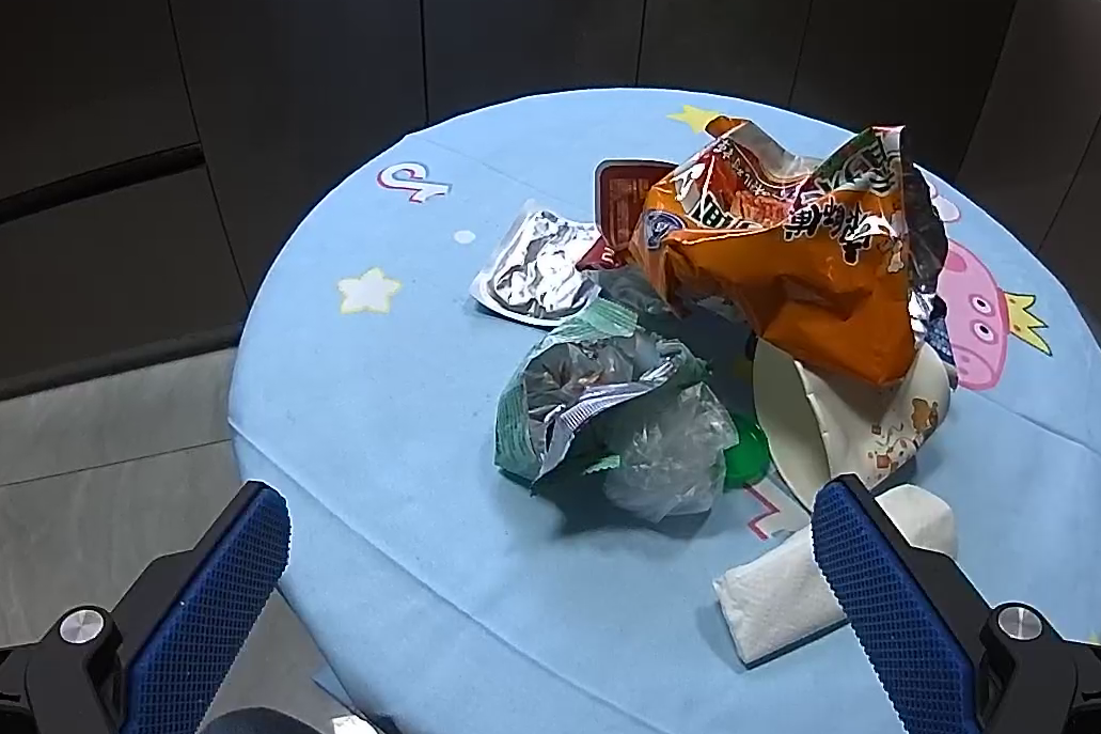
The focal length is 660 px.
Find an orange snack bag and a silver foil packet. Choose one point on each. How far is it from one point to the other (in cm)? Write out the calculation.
Orange snack bag: pixel (806, 245), depth ≈ 24.8 cm
Silver foil packet: pixel (533, 283), depth ≈ 35.8 cm
Offset across the image ≈ 11.3 cm
Depth offset = 35.8 - 24.8 = 11.0 cm
Straight-line distance = √(offset across the image² + depth offset²) = √(11.3² + 11.0²) = 15.8 cm
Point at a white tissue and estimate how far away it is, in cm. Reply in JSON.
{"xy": [776, 602], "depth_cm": 21.8}
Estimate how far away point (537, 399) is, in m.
0.26
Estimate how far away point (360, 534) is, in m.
0.25
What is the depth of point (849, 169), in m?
0.26
